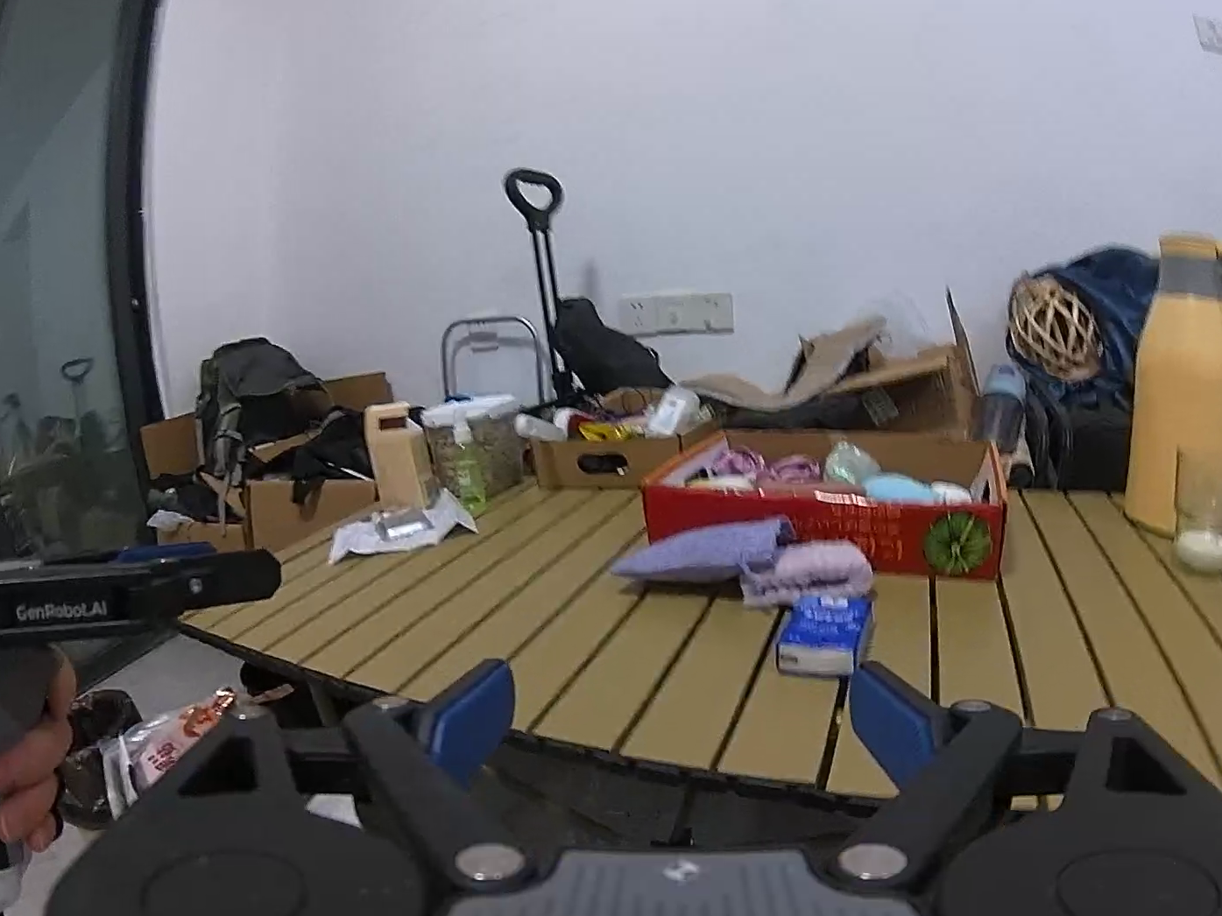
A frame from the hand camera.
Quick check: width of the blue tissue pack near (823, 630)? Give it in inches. It measures about 2 in.
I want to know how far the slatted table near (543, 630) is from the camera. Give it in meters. Around 0.49 m.
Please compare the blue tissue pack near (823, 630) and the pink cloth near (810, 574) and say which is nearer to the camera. The closer one is the blue tissue pack.
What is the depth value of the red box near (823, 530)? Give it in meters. That's 0.54 m.
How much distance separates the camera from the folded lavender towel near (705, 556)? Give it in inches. It's 20 in away.
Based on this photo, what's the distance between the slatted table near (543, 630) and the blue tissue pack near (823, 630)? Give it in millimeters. Close to 215 mm.
